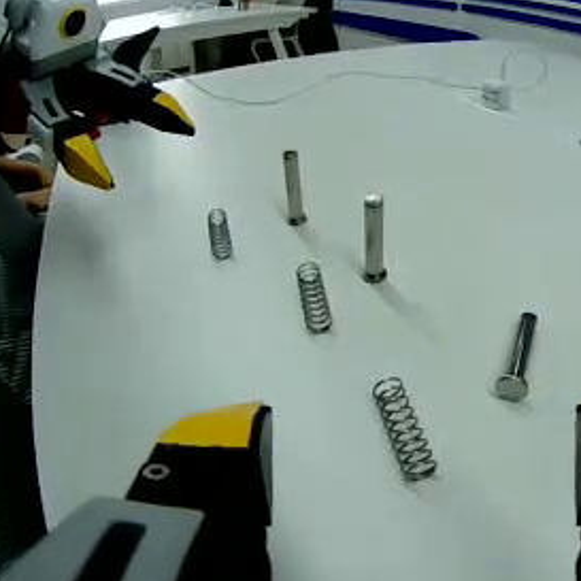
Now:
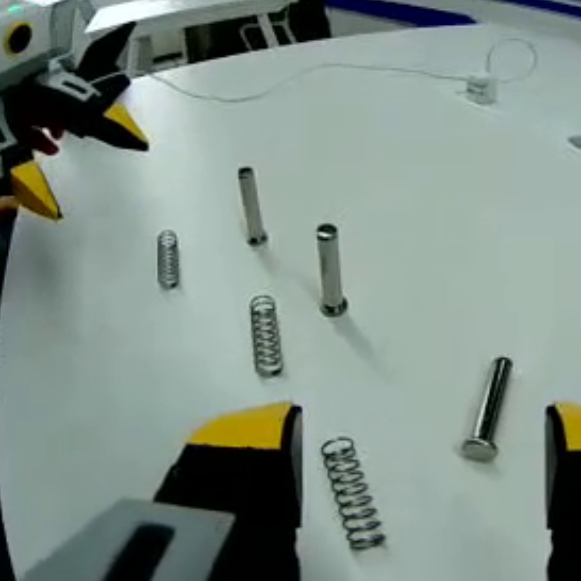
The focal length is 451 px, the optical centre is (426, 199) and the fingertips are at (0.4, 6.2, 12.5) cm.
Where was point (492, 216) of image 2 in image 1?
[513, 203]
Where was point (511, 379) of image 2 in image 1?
[536, 330]
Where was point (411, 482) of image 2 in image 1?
[453, 419]
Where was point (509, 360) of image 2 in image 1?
[534, 315]
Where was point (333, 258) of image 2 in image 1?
[376, 231]
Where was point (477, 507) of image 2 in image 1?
[510, 443]
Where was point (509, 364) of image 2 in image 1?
[533, 318]
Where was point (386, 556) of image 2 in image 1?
[433, 489]
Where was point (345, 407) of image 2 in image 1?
[390, 357]
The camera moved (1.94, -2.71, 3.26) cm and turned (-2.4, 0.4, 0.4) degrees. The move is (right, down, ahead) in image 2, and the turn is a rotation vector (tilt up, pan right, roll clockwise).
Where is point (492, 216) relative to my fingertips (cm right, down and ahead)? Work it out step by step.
In image 1: (513, 203)
Lens distortion: small
Corrected for the turn = (513, 203) rotated by (2.4, -0.4, -0.4) degrees = (510, 184)
Disparity in y = 184 - 216 = -32 px
Pixels from centre = 184 - 199 = -15 px
Depth = (focal length * move down - pixels from centre * move ahead) / disparity = (451 * (-2.71) - (-15) * 3.26) / (-32) = (-1222.21 - (-48.9)) / (-32) = -1173.31 / (-32) = 36.7 cm
Right of the camera ≈ 5.5 cm
Down from the camera ≈ 1.3 cm
From the fingertips = (right, down, depth) - fingertips = (5.5, 1.3, 36.7) - (0.4, 6.2, 12.5) = (5.1, -4.9, 24.2) cm
Is that point where the fingertips would close? no
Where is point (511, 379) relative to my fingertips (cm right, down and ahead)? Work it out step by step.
In image 1: (536, 330)
Lens distortion: too large to triangulate
Depth by eye ≈ 22.2 cm
Right of the camera ≈ 4.5 cm
Down from the camera ≈ 9.5 cm
From the fingertips = (right, down, depth) - fingertips = (4.5, 9.5, 22.2) - (0.4, 6.2, 12.5) = (4.1, 3.3, 9.7) cm
Is that point where the fingertips would close? no
